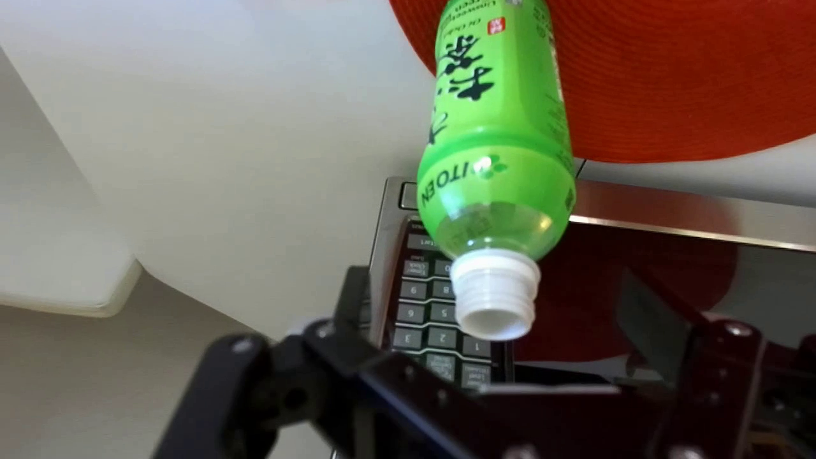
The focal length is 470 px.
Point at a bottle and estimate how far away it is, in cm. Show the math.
Location: (494, 174)
Endpoints: (418, 170), (572, 170)
Size in pixels = 572 − 418 = 154 px
Physical size ≈ 5.9 cm
Distance = focal length × physical size / size in pixels = 470 × 5.9 / 154 = 18.0 cm
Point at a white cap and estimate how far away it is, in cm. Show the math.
Location: (494, 273)
Endpoints: (495, 248), (495, 340)
Size in pixels = 340 − 248 = 92 px
Physical size ≈ 3.3 cm
Distance = focal length × physical size / size in pixels = 470 × 3.3 / 92 = 16.9 cm
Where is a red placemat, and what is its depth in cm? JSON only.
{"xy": [690, 71], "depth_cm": 29.2}
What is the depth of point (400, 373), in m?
0.092
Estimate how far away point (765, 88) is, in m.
0.294
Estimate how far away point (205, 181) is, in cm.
44.6
